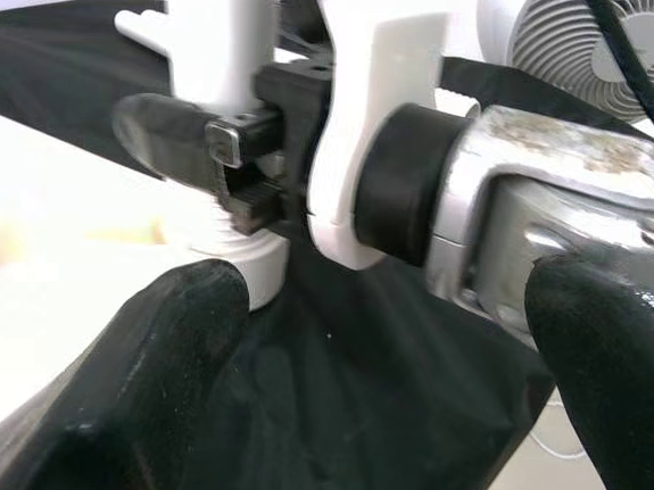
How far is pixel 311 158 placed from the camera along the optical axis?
0.404 ft

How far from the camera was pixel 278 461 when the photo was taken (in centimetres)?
14.8

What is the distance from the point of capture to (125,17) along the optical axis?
41.0cm

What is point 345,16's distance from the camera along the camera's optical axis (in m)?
0.10

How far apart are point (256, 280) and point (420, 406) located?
79 millimetres

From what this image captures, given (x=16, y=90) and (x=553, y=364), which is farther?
(x=16, y=90)

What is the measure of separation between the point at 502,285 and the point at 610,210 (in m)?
0.03

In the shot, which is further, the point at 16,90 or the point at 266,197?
the point at 16,90

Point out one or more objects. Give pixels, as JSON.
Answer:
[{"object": "white fan", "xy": [593, 28]}]

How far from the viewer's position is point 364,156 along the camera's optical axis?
117 millimetres

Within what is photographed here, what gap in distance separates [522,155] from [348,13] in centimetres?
5.1

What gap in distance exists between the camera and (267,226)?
5.62 inches

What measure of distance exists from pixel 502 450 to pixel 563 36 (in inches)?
16.65

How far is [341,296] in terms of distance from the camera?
0.687 ft

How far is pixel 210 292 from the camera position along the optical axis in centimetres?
8.4

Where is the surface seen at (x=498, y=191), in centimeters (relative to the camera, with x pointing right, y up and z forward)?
(4.0, 1.2, 10.5)

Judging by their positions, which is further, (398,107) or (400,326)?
(400,326)

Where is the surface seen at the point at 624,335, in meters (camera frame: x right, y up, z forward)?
(0.045, -0.014, 0.067)
